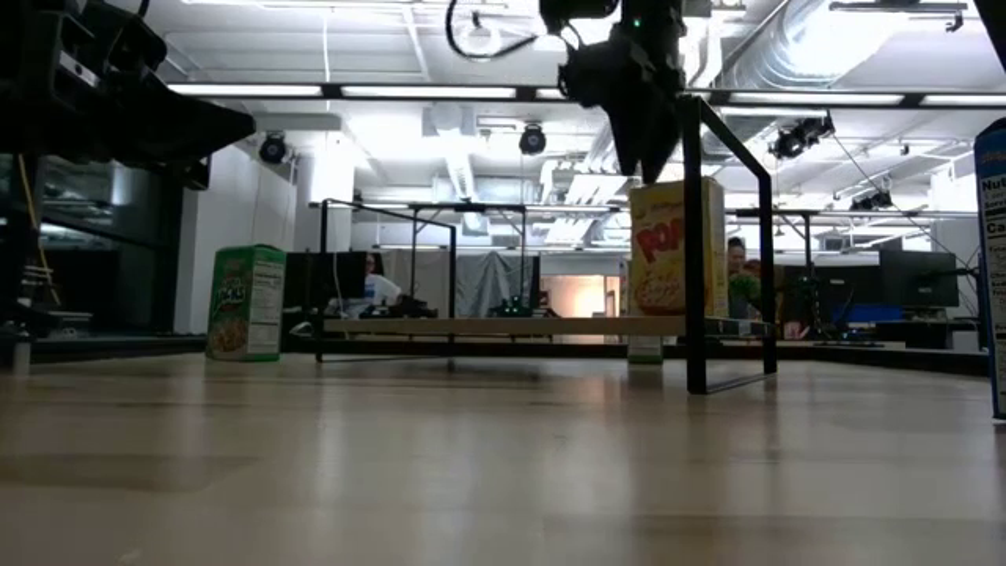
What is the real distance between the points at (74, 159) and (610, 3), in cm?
47.5
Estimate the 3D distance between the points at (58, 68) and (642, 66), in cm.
38.8
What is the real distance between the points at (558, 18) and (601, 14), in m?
0.041
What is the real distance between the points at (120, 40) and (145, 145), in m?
0.087
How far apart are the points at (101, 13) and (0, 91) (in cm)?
8.7
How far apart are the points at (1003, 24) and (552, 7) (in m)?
0.364
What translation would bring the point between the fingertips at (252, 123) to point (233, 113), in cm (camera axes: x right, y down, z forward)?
-1.1, -0.5, -0.7
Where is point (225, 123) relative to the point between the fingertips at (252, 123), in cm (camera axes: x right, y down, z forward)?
-1.5, 0.3, -1.0
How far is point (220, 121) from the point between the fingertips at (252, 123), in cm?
2.1
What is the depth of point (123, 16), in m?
0.373
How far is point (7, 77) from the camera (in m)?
0.365
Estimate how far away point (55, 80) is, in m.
0.297
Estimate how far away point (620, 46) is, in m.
0.398
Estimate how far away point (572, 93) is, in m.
0.514
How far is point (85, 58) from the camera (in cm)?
36.3
